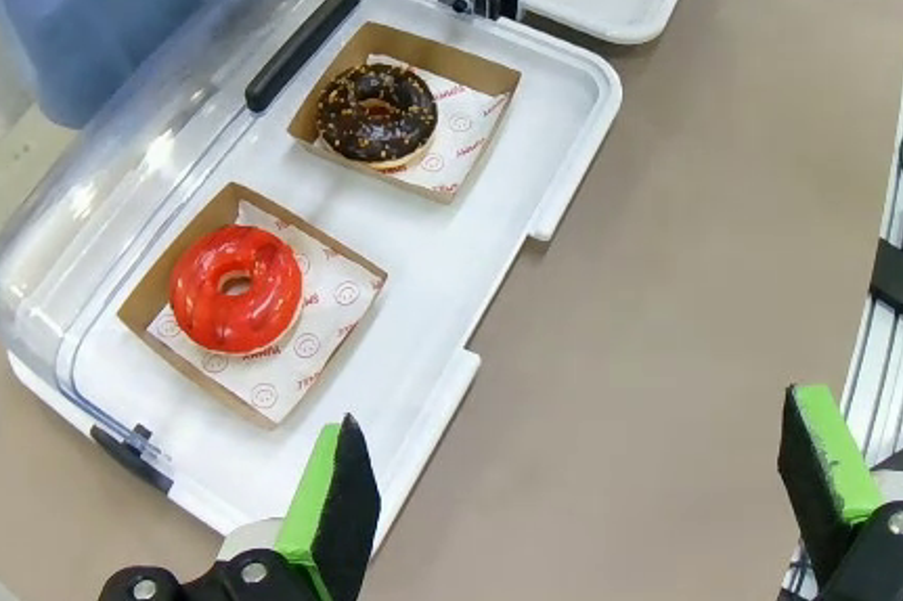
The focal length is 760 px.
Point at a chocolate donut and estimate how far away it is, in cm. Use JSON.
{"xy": [376, 112], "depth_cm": 57.3}
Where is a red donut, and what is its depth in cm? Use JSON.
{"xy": [237, 285], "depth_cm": 49.3}
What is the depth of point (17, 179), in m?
1.552
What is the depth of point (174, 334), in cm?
48.2
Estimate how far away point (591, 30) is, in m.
0.643
